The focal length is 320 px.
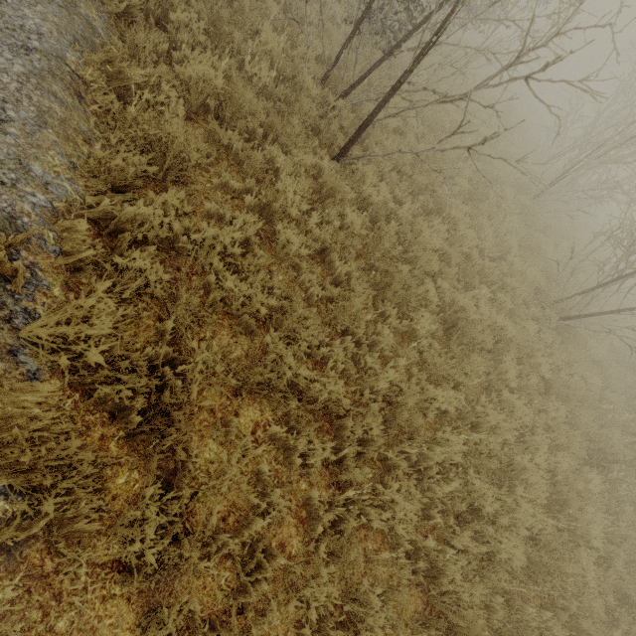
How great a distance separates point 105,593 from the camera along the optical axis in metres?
2.18

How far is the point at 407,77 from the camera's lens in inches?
186

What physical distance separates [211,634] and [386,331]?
348cm

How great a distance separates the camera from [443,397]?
178 inches

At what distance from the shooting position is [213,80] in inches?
164

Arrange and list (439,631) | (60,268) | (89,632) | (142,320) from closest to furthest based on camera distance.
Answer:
(89,632)
(60,268)
(142,320)
(439,631)

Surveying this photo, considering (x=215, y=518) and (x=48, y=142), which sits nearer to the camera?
(x=215, y=518)

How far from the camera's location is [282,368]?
3.17 meters

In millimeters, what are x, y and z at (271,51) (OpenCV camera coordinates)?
(-842, -4861, 5793)

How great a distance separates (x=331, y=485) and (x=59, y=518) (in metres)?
2.37

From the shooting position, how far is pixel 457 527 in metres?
3.82

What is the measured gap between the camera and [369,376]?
4.30m

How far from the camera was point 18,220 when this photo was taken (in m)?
2.38

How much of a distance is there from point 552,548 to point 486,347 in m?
3.10

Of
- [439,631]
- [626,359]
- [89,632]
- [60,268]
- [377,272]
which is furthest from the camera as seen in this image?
[626,359]

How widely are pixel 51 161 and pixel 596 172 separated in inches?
659

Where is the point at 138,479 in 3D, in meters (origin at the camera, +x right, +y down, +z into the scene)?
(-1.44, 1.29, 2.54)

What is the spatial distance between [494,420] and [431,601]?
257 cm

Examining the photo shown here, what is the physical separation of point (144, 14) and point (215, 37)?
1001 mm

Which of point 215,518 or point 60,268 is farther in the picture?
point 60,268

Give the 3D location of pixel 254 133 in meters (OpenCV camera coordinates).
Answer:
(-0.97, -2.83, 4.88)

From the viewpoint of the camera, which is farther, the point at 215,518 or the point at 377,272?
the point at 377,272

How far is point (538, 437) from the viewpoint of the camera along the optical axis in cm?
532
